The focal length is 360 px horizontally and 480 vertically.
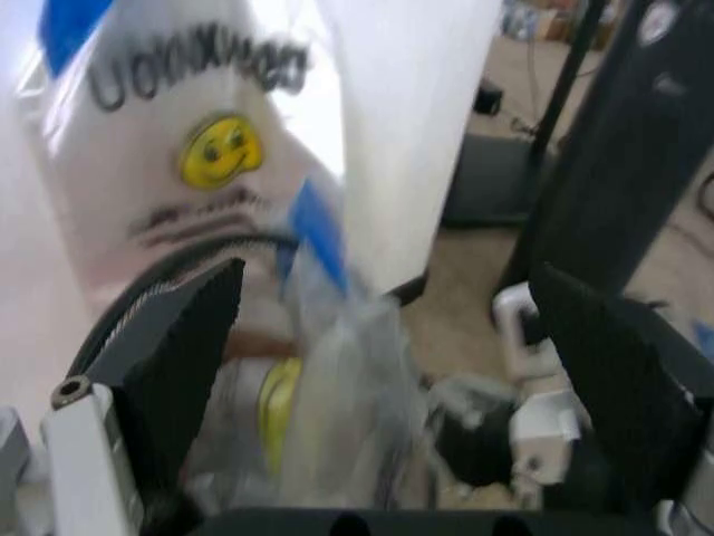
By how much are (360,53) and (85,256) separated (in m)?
0.366

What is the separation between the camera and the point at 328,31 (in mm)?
387

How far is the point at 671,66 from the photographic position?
1.813 ft

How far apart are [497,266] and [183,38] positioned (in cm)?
91.4

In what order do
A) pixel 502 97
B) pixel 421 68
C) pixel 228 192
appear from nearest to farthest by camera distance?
pixel 228 192 → pixel 421 68 → pixel 502 97

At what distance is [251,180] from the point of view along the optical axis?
44.1cm

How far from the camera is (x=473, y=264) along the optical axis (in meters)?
1.026

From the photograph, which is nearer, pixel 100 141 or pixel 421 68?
pixel 100 141

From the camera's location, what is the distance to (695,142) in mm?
568

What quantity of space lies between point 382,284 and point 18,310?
0.576 metres

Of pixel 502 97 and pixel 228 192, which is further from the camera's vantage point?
pixel 502 97

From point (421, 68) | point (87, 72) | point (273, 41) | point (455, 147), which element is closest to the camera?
point (87, 72)

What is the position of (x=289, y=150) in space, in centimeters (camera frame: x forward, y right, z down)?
(39.0, -7.0, -9.9)

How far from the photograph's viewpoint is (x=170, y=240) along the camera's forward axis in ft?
1.397

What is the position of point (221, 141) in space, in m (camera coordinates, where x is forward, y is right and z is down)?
(0.399, -0.147, -0.109)

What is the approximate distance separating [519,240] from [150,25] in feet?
2.512

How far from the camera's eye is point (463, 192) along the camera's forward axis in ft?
3.732

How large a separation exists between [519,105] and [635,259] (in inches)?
61.45

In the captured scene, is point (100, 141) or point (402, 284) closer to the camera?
point (100, 141)

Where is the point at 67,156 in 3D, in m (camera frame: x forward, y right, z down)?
(0.286, -0.229, -0.070)

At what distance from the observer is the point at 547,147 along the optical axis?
56.77 inches

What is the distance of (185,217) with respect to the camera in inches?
16.49

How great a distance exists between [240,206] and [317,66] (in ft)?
0.545
